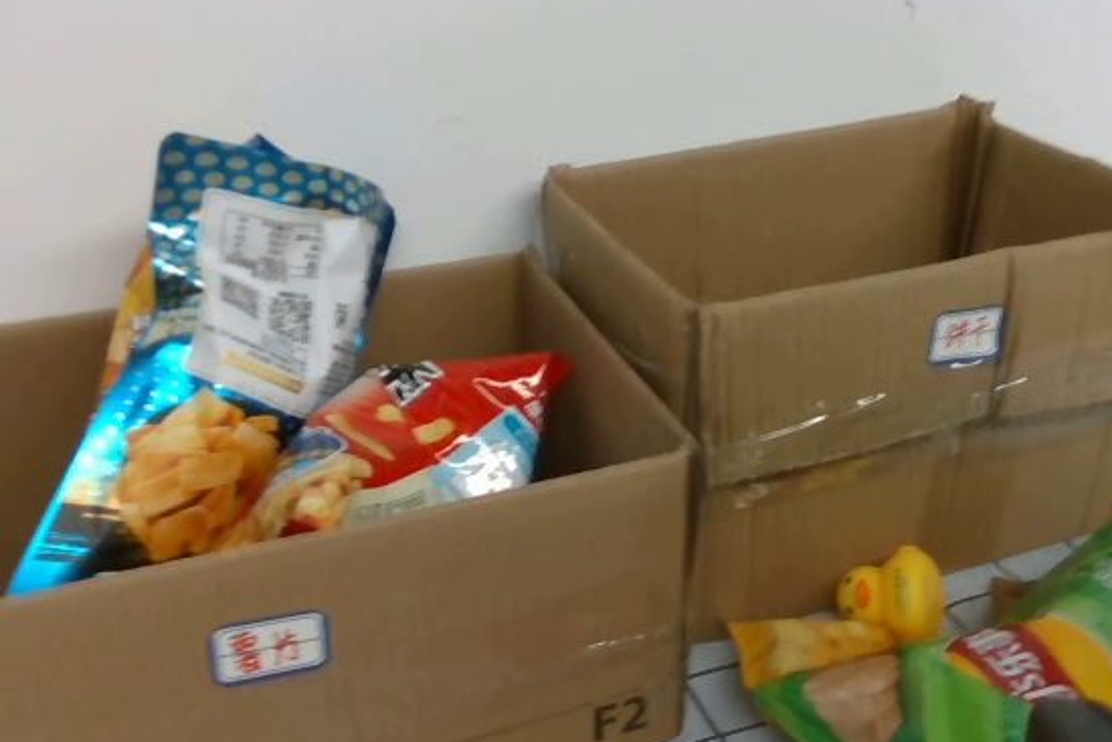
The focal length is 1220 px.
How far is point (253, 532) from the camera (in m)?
0.460
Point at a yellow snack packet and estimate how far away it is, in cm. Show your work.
Pixel: (775, 647)
Edge pixels: (738, 656), (865, 622)
Apparent size = √((865 - 738)² + (656 - 622)²) = 131 px
Physical size ≈ 6.4 cm
Depth = focal length · physical size / apparent size = 1220 · 6.4 / 131 = 59.6 cm
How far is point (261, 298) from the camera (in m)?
0.510
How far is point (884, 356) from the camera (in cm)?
52.8
